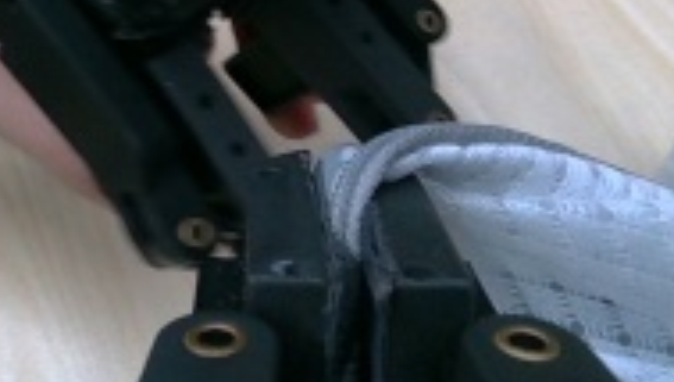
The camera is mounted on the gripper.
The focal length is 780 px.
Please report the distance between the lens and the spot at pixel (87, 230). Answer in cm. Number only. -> 24.1
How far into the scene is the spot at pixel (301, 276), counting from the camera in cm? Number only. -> 7.6
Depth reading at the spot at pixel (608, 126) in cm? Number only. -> 24.6
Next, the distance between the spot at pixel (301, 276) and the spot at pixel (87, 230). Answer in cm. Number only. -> 18.2
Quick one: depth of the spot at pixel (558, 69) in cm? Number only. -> 25.9
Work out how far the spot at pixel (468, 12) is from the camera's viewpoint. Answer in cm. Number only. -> 27.5
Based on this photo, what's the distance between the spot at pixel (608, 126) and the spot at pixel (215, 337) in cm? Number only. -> 20.0
